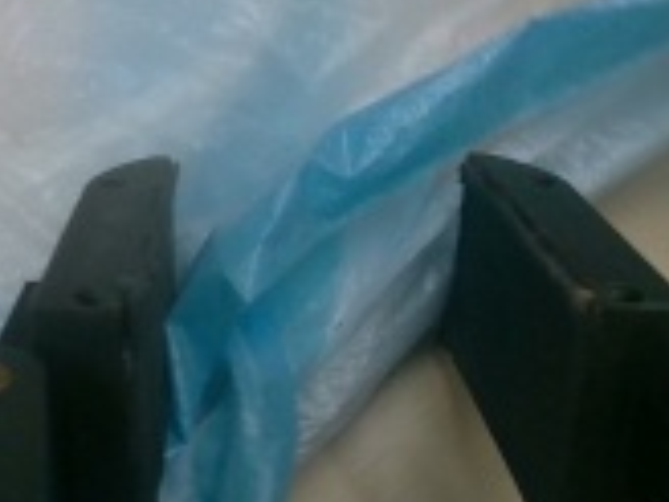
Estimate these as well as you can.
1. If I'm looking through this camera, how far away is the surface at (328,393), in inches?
The surface at (328,393) has a depth from the camera of 3.6 in.
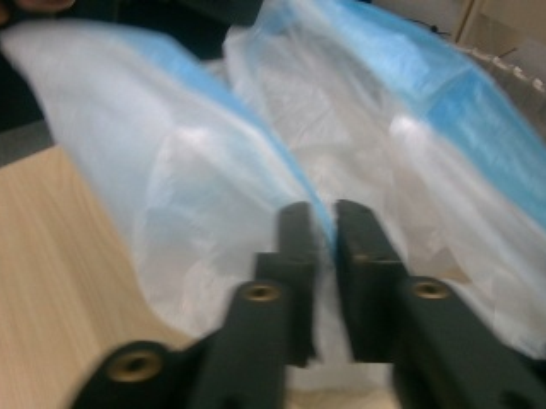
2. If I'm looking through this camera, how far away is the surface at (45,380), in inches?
The surface at (45,380) has a depth from the camera of 13.8 in.
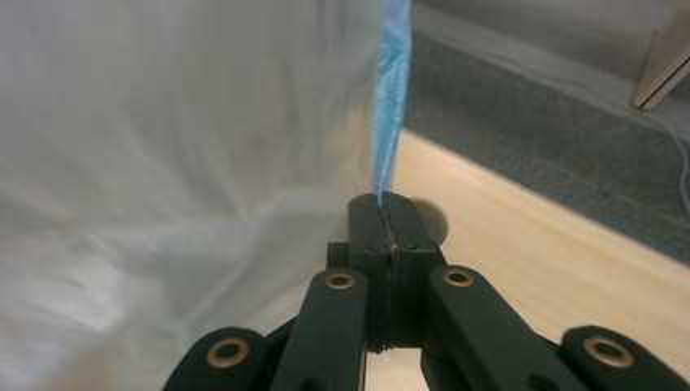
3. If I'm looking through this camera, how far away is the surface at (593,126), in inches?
The surface at (593,126) has a depth from the camera of 47.3 in.
